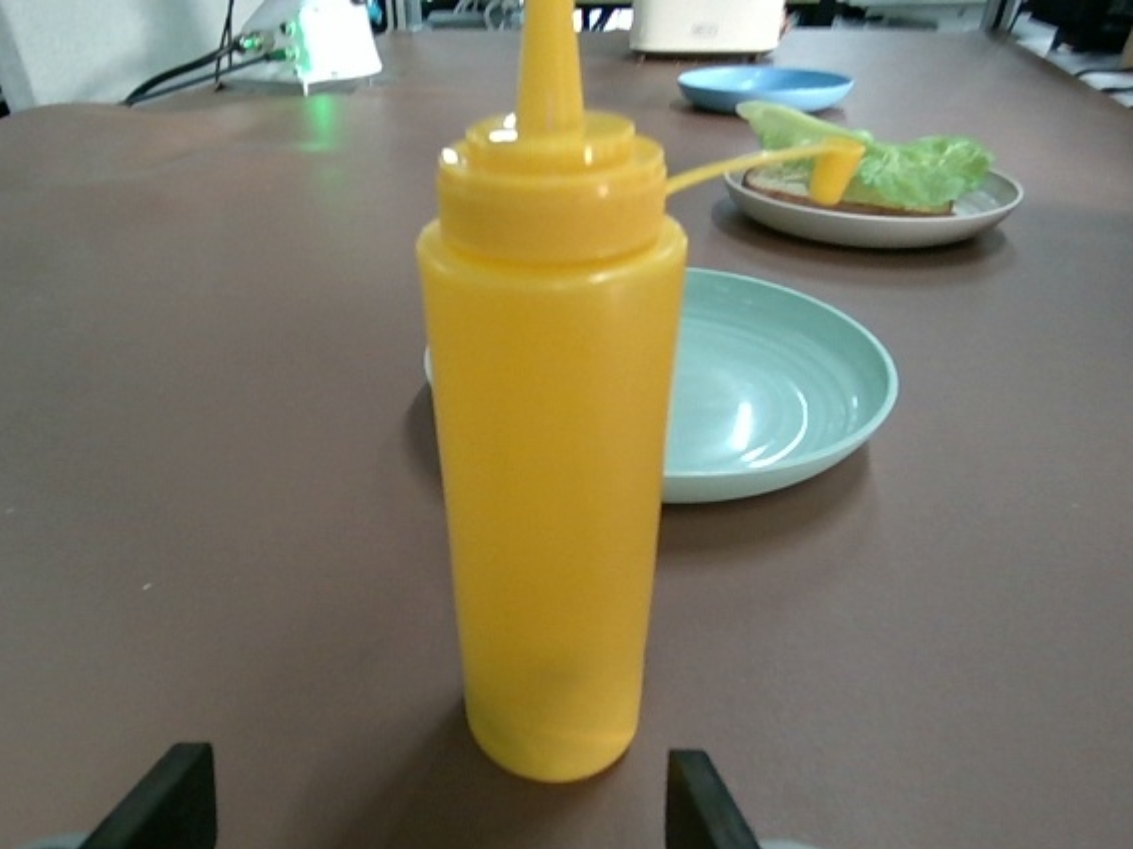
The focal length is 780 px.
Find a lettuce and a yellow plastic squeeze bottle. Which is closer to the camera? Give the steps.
Lettuce: at (922, 174), depth ≈ 51.5 cm
Yellow plastic squeeze bottle: at (554, 250), depth ≈ 11.4 cm
Compare the depths: 11.4 < 51.5
Answer: yellow plastic squeeze bottle
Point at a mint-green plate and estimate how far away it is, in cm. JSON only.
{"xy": [784, 388], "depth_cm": 34.1}
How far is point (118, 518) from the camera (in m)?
0.291
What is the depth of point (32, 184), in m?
0.680
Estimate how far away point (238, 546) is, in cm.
27.6
